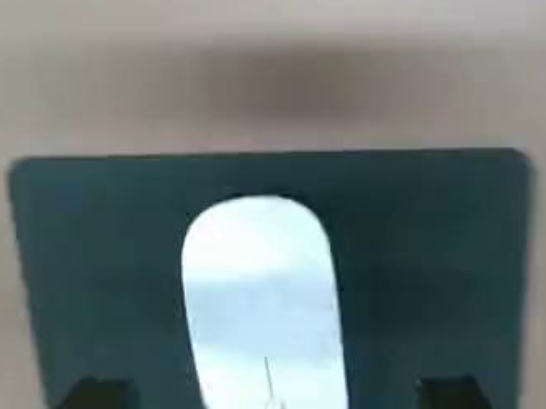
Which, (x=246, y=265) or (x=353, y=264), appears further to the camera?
(x=353, y=264)

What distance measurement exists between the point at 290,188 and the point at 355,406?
9.9 centimetres

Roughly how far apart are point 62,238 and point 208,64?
92mm

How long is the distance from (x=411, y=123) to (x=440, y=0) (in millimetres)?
44

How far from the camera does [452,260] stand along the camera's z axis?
9.55 inches

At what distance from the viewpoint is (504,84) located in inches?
8.69

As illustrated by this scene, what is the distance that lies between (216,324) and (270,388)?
0.111ft

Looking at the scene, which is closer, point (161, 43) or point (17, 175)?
point (161, 43)

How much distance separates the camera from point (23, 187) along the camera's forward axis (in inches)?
10.06

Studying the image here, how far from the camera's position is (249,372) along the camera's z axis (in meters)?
0.239

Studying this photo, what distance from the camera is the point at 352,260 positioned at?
248mm

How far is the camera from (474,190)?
0.765ft

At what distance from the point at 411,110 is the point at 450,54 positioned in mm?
24

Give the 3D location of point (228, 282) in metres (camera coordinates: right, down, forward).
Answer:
(-0.016, 0.028, 0.229)

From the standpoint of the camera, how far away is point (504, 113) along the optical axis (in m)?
0.224

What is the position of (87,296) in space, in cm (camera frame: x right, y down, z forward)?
(-7.6, 3.8, 26.7)

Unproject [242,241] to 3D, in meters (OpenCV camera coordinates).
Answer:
(-0.010, 0.013, 0.226)

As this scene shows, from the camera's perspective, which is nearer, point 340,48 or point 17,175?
point 340,48

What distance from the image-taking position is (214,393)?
0.244 meters

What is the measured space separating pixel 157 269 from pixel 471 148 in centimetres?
13.2

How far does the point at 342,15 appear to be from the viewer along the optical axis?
0.726 feet
